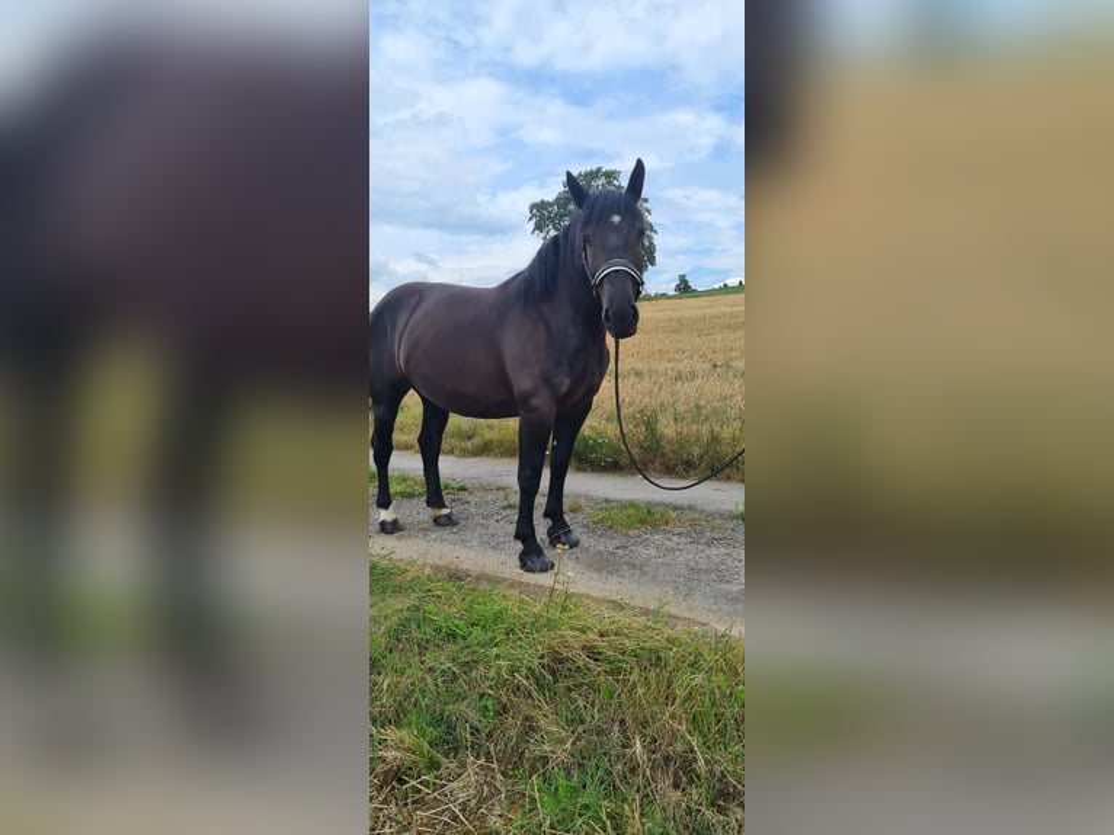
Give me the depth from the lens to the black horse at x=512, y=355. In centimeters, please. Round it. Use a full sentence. In camera coordinates, the black horse at x=512, y=355 has a depth of 385 cm.
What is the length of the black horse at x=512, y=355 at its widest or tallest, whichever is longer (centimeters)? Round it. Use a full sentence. From one end to the other, the black horse at x=512, y=355 is roughly 235 cm.
